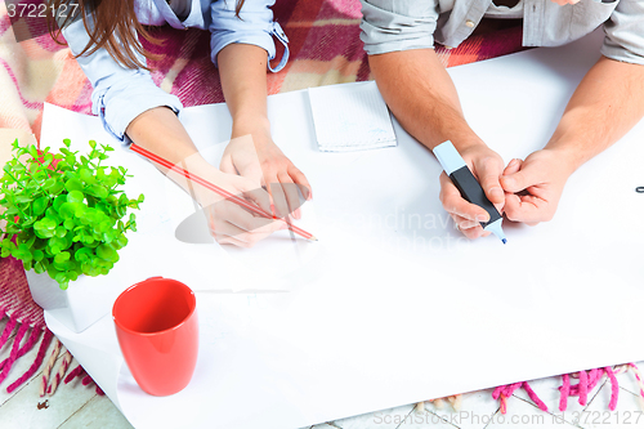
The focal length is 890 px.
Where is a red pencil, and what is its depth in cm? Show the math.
Pixel: (217, 190)
Opposite edges: (130, 144), (316, 240)
Size in the image = √((316 − 130)² + (240 − 144)²) = 209 px
Actual size ≈ 19.8 cm
Distance = focal length × actual size ÷ size in the image = 890 × 19.8 ÷ 209 = 84.3 cm
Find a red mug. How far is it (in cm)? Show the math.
Pixel: (159, 334)
Opposite edges: (151, 278), (166, 394)
Size in the image = √((166 − 151)² + (394 − 278)²) = 117 px
Actual size ≈ 9.4 cm
Distance = focal length × actual size ÷ size in the image = 890 × 9.4 ÷ 117 = 71.5 cm
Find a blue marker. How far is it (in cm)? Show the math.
Pixel: (469, 186)
Opposite edges: (439, 144), (506, 241)
Size in the image = √((506 − 439)² + (241 − 144)²) = 118 px
Actual size ≈ 10.9 cm
Distance = focal length × actual size ÷ size in the image = 890 × 10.9 ÷ 118 = 82.2 cm
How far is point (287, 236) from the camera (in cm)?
84.4
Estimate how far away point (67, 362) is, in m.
0.785
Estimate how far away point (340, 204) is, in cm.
88.3
